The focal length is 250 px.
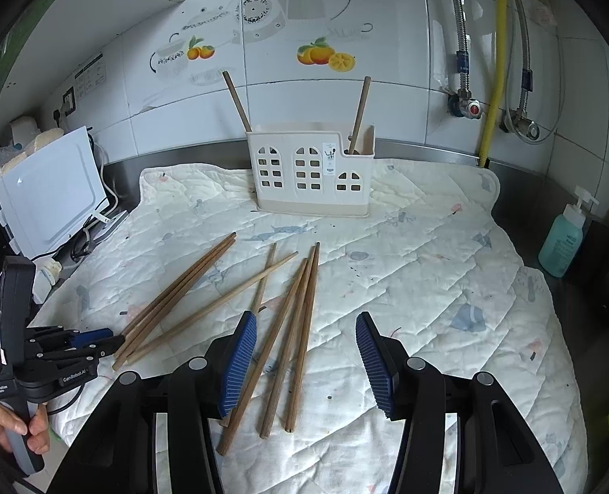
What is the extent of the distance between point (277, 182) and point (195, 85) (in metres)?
0.286

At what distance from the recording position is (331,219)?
0.390 meters

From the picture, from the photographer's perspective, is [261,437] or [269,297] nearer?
[261,437]

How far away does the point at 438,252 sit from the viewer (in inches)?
12.25

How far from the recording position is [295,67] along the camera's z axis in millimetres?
349

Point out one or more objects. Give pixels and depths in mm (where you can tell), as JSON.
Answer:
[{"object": "quilted mat", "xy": [425, 263], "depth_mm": 293}, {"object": "soap bottle", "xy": [562, 243]}, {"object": "yellow pipe", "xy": [500, 63]}, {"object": "cream utensil holder", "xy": [310, 174], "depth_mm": 361}, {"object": "steel desk", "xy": [176, 153], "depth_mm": 460}]

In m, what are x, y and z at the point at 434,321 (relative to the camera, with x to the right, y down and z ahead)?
(0.133, 0.076, 0.220)

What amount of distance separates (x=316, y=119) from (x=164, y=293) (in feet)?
1.224

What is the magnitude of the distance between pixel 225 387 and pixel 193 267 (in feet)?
0.852

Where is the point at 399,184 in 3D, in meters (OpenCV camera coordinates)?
(0.168, -0.113, 0.406)

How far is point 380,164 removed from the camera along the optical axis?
39.6cm

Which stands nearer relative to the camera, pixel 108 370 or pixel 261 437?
pixel 261 437

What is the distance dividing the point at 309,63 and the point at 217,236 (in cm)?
33.5

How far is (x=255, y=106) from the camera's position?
0.405 m

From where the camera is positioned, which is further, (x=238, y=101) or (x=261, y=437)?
(x=238, y=101)

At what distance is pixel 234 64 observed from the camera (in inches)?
13.97

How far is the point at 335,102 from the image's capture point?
0.380 metres

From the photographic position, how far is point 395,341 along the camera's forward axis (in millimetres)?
90
